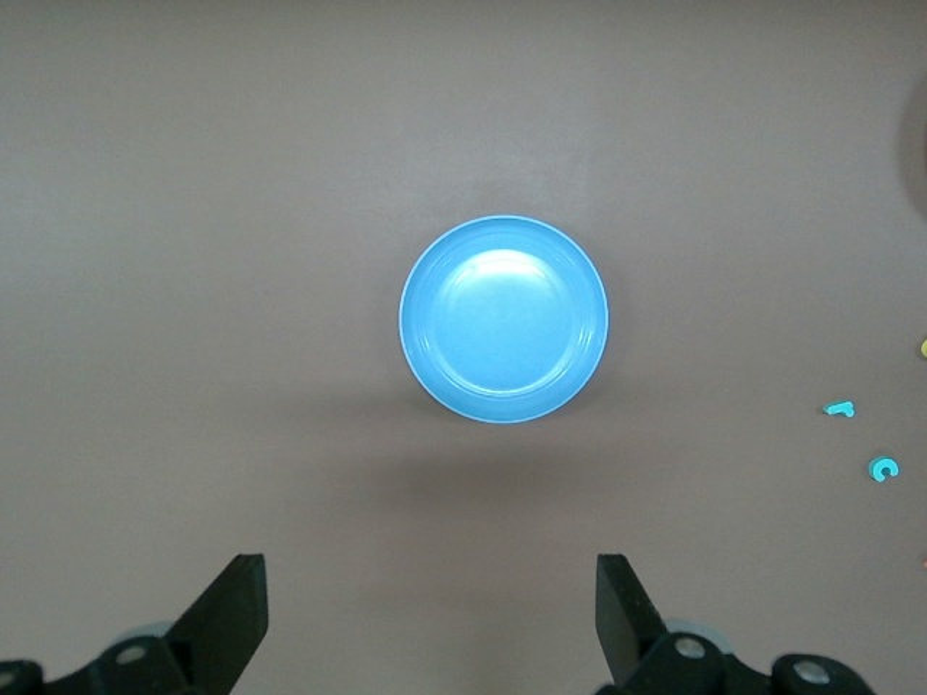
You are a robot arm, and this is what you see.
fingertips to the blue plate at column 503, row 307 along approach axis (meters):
0.391
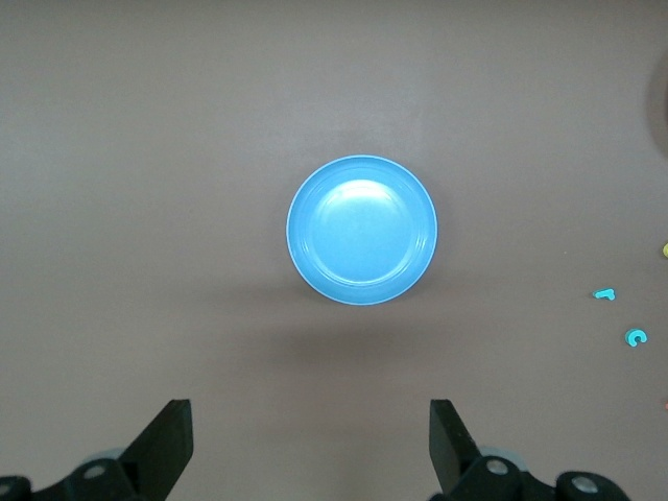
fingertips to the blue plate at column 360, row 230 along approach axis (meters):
0.392
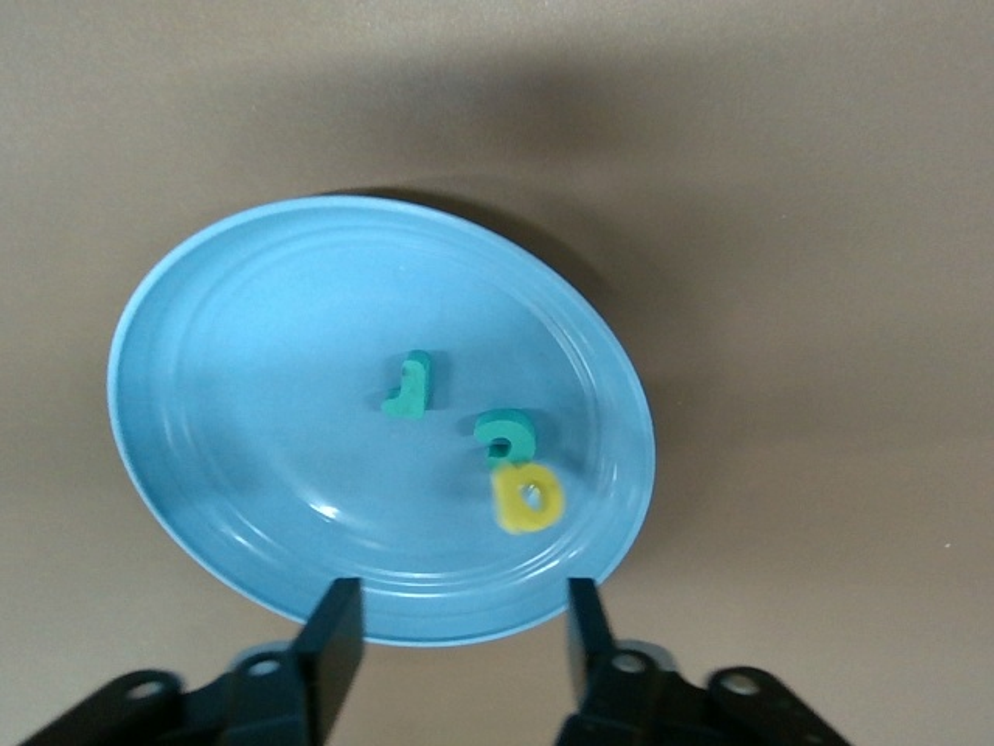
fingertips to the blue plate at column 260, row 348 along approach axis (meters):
0.062
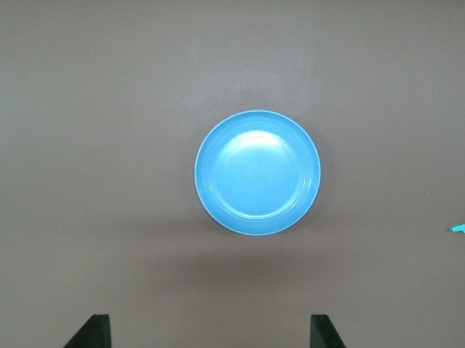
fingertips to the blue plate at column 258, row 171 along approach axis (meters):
0.394
